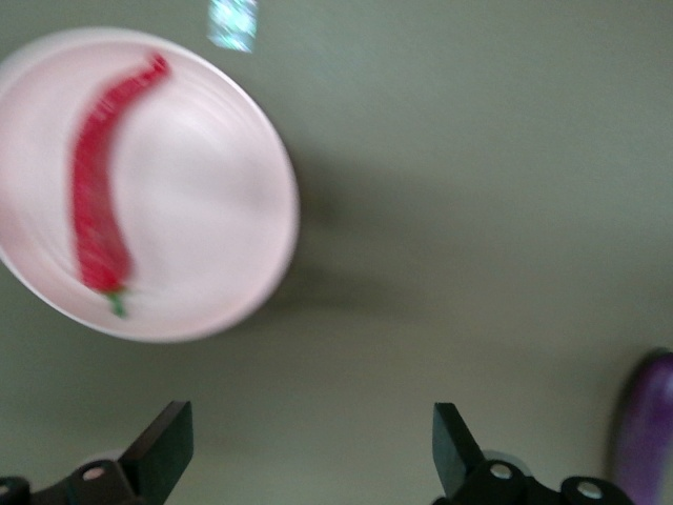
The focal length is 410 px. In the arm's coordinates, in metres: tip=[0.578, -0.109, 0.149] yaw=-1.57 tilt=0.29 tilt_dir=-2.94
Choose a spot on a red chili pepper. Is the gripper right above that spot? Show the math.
Red chili pepper: pixel (103, 258)
Going straight down, the gripper lands at: (313, 264)
Offset right in the image: about -0.145 m
Offset up in the image: about 0.017 m
Image right, in the arm's axes = (cos(yaw), sin(yaw)) = (cos(-1.57), sin(-1.57)) = (0.001, -1.000)
Image up, in the arm's axes = (-sin(yaw), cos(yaw)) = (1.000, 0.001)
Move = offset right * image right + offset up * image up = -0.145 * (0.001, -1.000) + 0.017 * (1.000, 0.001) = (0.017, 0.145) m
Goal = tip + move = (0.578, -0.109) + (0.017, 0.145) = (0.595, 0.036) m
Length of the move = sqrt(0.017^2 + 0.145^2) = 0.146 m
Lined up (within 0.02 m)? 0.146 >= 0.02, so no
